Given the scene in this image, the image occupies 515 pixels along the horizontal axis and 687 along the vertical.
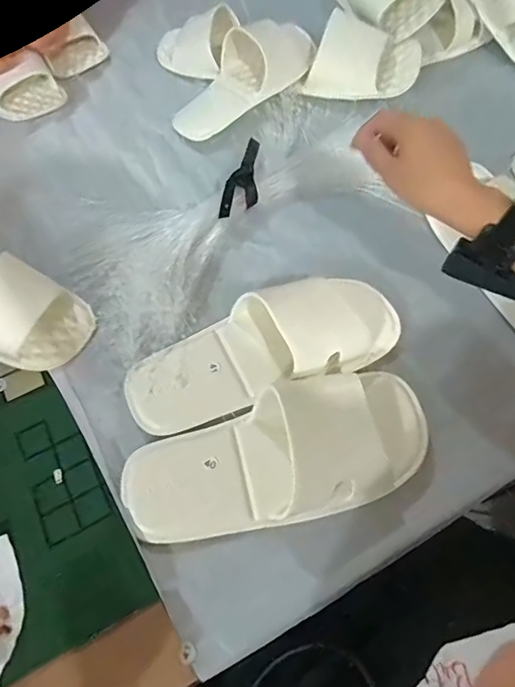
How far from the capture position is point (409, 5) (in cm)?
71.4

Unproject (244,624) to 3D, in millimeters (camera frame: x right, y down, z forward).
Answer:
(-11, 224, 376)

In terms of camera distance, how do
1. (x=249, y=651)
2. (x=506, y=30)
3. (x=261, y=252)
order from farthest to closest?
1. (x=506, y=30)
2. (x=261, y=252)
3. (x=249, y=651)

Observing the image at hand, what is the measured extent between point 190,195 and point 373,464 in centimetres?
39.2

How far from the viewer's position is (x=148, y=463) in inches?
16.66

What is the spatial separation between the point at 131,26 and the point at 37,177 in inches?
13.23

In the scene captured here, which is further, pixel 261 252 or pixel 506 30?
pixel 506 30

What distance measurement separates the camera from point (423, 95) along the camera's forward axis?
0.742 meters

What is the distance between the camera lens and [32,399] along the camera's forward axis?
0.471m

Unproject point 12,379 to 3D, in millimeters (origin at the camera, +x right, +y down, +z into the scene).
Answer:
(-250, 37, 481)

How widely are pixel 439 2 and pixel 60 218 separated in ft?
2.026

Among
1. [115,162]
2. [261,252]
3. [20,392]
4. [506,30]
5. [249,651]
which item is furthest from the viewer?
[506,30]

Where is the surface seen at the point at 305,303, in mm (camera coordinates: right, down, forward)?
(49, -42, 486)

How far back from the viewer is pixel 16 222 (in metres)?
0.596

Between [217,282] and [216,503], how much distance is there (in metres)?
0.238

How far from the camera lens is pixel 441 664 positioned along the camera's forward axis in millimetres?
296

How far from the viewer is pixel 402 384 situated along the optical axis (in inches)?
17.57

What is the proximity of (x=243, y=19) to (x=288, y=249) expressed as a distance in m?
0.562

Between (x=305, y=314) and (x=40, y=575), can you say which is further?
(x=305, y=314)

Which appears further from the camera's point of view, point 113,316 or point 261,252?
point 261,252

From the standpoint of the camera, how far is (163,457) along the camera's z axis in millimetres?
426

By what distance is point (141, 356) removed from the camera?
0.476 meters

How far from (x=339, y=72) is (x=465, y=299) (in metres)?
0.384
